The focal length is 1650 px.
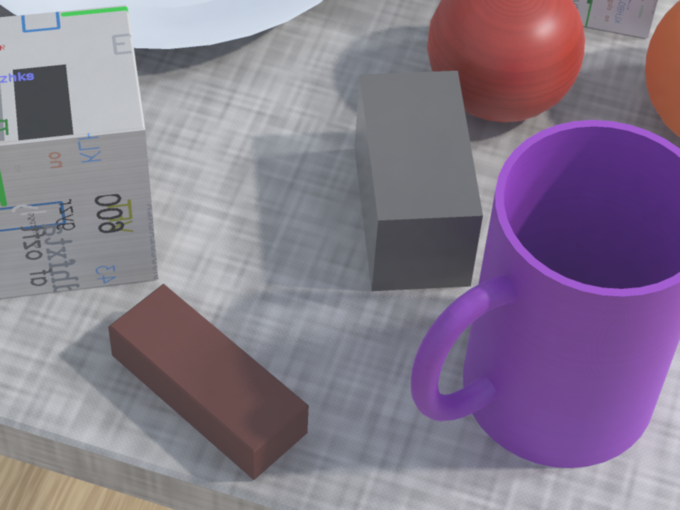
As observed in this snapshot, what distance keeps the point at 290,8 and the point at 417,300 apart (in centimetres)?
15.5

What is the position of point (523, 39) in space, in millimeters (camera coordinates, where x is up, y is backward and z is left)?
(90, -687, -76)

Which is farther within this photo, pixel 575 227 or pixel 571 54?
pixel 571 54

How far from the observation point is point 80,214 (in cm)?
63.4

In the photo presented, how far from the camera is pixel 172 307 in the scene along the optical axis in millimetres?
642

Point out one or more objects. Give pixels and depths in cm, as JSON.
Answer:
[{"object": "block", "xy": [209, 380], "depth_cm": 62.3}]

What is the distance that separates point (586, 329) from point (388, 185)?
0.125 metres

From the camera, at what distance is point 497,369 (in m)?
0.604

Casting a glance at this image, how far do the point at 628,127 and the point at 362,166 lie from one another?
0.467ft

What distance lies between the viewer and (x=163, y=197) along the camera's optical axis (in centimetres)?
70.3

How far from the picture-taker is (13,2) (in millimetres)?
737

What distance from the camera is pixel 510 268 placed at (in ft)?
1.835

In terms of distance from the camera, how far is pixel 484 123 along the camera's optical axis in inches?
28.92

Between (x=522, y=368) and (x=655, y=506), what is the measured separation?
8.3 centimetres

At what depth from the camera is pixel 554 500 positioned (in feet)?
2.043

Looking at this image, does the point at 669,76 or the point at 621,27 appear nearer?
the point at 669,76

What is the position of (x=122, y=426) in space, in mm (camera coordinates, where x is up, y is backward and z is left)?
(-66, -635, 84)

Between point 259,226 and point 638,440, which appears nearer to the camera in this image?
point 638,440
